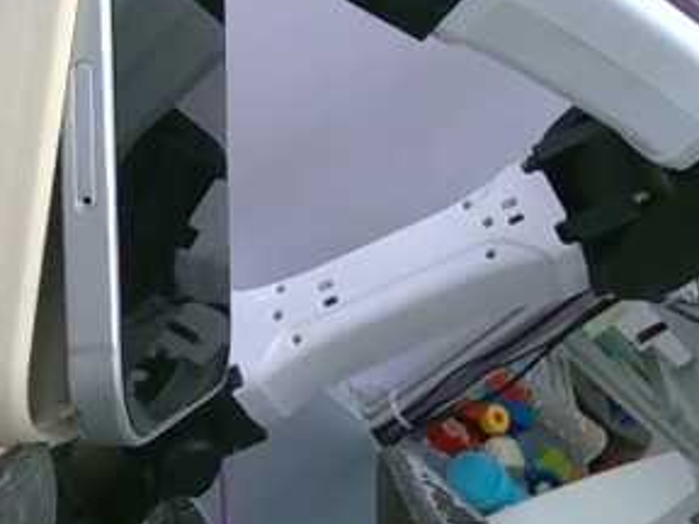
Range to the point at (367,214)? Approx. 86.6 centimetres
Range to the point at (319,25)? Approx. 77.9 centimetres
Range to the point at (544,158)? Approx. 55.0 centimetres
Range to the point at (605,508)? Approx. 86.6 centimetres
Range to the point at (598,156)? Approx. 53.4 centimetres
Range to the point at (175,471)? Approx. 57.5 centimetres
